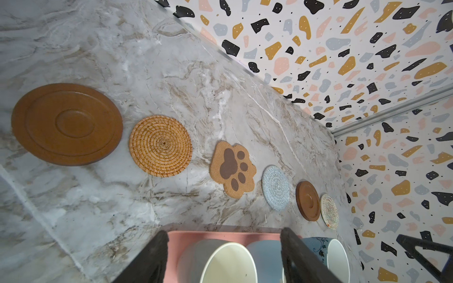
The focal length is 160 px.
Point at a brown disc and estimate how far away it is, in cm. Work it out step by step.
Pixel: (66, 121)
Edges: (67, 83), (67, 165)
Size in the image = 165 − 83 = 82 px
Actual size ≈ 10.9 cm
Depth = focal length × actual size / size in the image = 160 × 10.9 / 82 = 21.3 cm
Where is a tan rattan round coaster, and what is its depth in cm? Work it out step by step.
Pixel: (159, 139)
Edges: (155, 175), (166, 116)
Size in the image = √((166 − 155)² + (175 − 116)²) = 60 px
Actual size ≈ 10.3 cm
Depth = focal length × actual size / size in the image = 160 × 10.3 / 60 = 27.5 cm
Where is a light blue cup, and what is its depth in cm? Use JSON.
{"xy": [265, 250], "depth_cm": 28.1}
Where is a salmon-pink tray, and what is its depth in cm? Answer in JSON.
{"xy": [181, 238], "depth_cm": 25.1}
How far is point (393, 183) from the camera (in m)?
0.605
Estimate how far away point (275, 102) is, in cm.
54.7
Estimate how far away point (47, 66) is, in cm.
22.4
